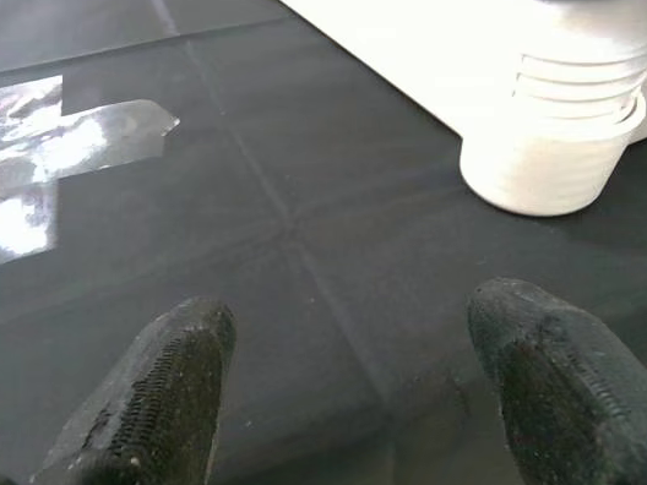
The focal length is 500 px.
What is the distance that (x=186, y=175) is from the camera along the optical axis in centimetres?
23.8

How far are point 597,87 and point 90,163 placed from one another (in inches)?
8.78

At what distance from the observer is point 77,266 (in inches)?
7.85

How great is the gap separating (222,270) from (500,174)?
11.8cm

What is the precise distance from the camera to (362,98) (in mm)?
283

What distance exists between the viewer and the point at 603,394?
0.062 m

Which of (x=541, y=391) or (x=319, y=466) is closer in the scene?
(x=541, y=391)

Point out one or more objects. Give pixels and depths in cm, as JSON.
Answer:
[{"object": "socket", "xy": [563, 143], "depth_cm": 18.1}]

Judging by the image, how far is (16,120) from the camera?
0.920 ft

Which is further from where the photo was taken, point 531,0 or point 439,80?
point 439,80

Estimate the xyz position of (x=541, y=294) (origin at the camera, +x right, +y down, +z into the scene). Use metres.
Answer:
(0.038, 0.009, 0.087)

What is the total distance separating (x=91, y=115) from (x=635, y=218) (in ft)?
0.909

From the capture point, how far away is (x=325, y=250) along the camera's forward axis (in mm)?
202

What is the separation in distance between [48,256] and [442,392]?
163mm

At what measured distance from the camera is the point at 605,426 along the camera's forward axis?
60 mm

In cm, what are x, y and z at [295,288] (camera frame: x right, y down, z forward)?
(-1.0, 1.8, 18.9)

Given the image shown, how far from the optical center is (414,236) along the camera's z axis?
0.677ft

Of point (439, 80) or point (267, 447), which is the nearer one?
point (267, 447)
